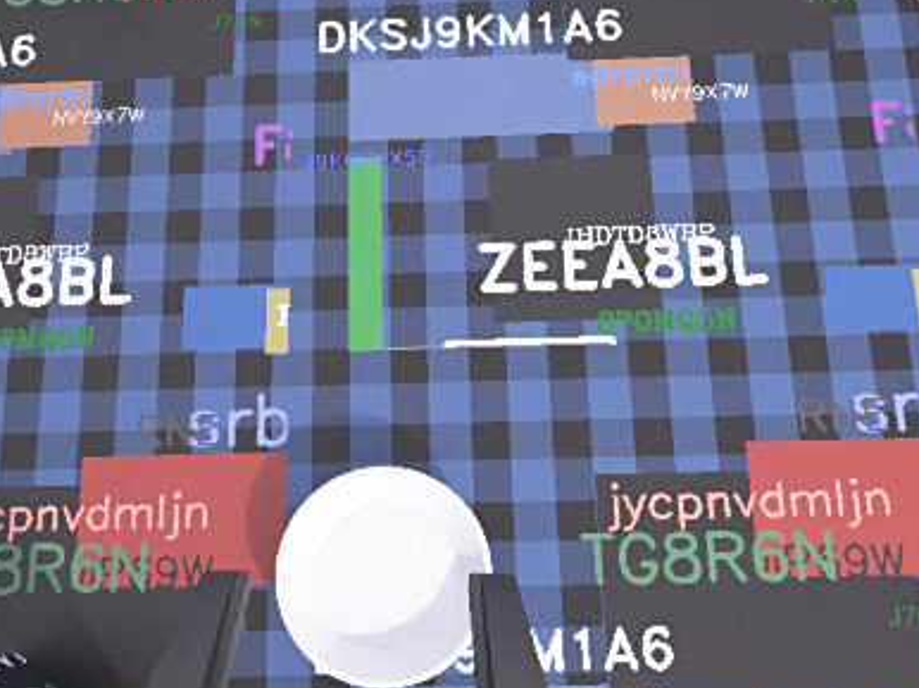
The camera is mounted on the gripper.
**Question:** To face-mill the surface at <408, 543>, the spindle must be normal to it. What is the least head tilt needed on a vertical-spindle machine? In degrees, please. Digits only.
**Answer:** 0

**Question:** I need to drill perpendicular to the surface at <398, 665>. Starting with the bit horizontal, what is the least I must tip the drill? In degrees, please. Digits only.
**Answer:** 47

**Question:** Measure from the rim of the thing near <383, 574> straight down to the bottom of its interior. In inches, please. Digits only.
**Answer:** 0.3

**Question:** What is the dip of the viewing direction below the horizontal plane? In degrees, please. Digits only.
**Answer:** 74

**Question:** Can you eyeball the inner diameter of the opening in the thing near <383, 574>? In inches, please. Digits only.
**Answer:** 2.4

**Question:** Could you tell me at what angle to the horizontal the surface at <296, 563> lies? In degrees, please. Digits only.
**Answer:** 43

